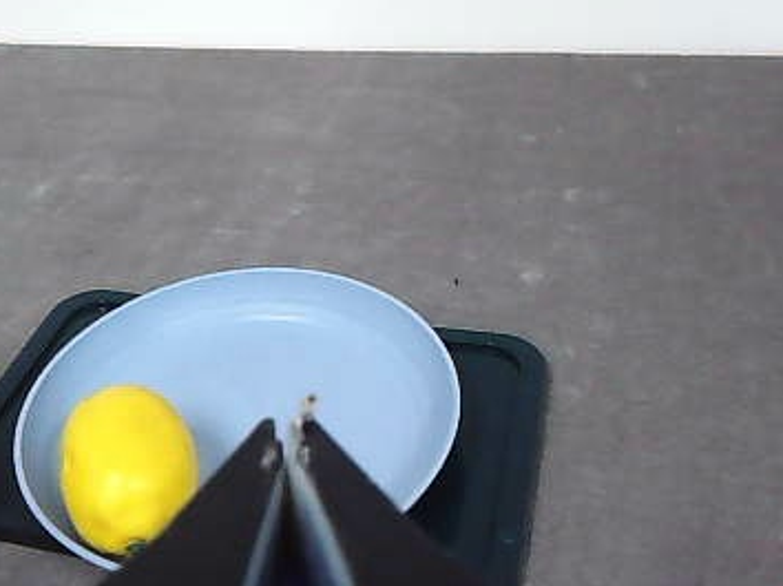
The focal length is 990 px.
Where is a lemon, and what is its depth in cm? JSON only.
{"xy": [129, 450], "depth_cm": 39.1}
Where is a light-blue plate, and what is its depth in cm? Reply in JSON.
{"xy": [242, 343], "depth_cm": 50.8}
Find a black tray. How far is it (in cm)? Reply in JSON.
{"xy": [478, 500], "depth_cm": 42.2}
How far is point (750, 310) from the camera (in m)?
0.507
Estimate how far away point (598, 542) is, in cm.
40.6
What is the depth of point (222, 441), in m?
0.461
